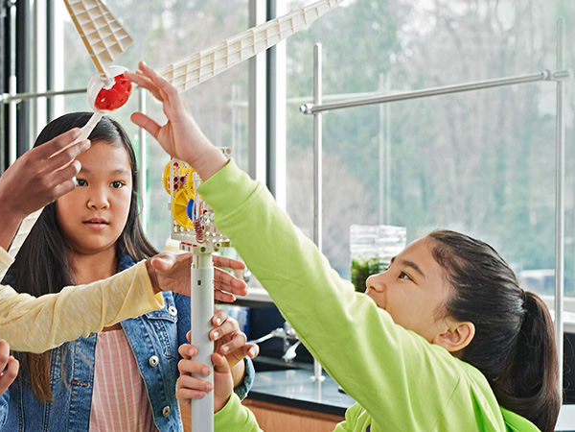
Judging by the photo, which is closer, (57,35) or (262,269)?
(262,269)

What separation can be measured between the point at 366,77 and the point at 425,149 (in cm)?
18

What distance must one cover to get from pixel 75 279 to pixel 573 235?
919mm

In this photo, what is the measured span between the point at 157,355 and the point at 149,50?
116 centimetres

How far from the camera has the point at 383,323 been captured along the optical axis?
0.73m

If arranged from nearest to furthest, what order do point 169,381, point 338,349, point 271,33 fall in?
point 271,33 < point 338,349 < point 169,381

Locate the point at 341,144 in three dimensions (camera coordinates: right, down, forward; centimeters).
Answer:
(10, -14, 183)

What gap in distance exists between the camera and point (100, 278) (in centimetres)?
104

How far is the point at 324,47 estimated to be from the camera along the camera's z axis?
1804mm

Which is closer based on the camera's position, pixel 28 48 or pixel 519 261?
pixel 519 261

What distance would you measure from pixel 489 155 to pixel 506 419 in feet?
2.69

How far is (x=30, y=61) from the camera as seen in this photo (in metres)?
2.03

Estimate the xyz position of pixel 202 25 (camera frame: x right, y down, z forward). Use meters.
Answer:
(-0.18, -0.41, 1.96)

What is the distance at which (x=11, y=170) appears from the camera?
2.25 feet

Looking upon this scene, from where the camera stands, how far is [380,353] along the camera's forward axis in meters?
0.72

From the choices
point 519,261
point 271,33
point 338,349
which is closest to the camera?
point 271,33

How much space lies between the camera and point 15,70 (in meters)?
1.90

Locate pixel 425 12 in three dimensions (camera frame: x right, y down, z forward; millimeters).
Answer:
(237, -356, 1663)

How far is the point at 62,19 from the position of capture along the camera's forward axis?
6.93 feet

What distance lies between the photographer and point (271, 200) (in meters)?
0.64

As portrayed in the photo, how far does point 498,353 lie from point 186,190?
384 millimetres

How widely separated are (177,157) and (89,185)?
0.38 metres

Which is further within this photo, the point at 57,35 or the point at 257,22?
the point at 57,35
